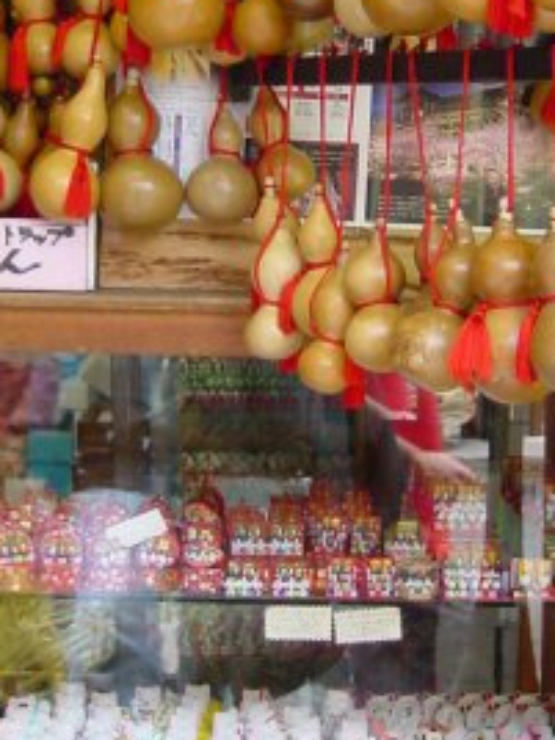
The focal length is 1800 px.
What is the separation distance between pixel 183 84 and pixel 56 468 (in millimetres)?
605

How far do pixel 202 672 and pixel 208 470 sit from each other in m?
0.31

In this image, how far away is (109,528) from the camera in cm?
260

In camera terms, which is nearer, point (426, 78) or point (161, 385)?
point (426, 78)

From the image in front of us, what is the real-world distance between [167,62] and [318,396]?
53 centimetres

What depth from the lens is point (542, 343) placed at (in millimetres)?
1663

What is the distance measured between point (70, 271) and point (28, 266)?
0.17 feet

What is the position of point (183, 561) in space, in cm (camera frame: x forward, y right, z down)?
(257, -13, 27)

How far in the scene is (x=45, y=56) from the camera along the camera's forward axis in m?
2.38

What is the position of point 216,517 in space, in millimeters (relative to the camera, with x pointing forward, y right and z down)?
(2582, -86, 210)

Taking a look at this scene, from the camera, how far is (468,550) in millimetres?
2518

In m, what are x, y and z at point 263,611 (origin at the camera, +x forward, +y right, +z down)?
(2.58, -0.02, 0.34)

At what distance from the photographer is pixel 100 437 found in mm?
2577

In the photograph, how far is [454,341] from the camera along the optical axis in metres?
1.79

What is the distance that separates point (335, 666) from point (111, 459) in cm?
44

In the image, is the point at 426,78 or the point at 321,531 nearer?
the point at 426,78

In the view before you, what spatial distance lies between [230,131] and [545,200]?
415 mm

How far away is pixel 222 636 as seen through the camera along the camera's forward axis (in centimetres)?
263

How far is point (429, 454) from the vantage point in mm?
2533

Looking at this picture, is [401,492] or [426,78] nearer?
[426,78]

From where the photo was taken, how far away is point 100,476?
2605 millimetres
